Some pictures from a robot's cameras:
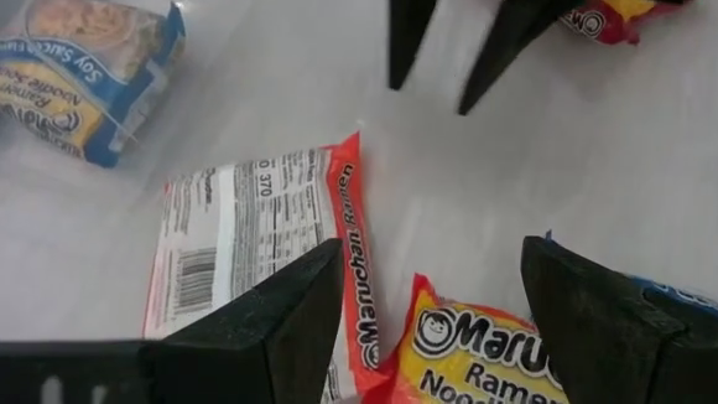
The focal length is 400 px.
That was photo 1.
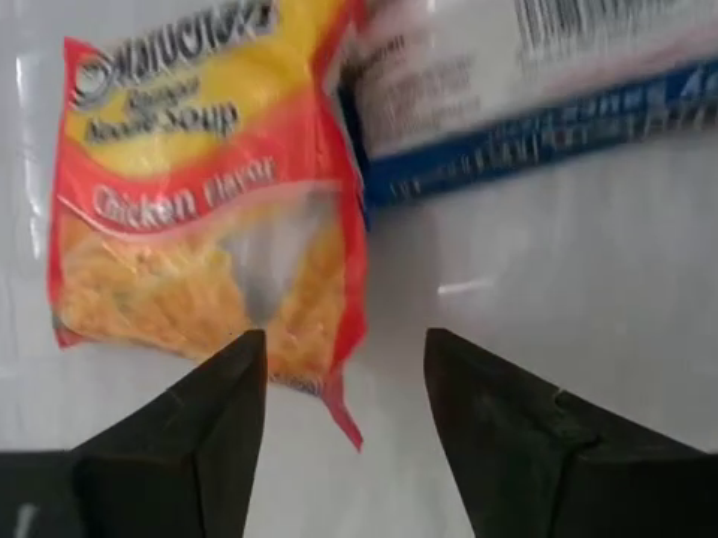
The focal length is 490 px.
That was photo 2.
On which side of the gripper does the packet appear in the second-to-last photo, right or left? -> left
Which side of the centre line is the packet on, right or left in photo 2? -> left
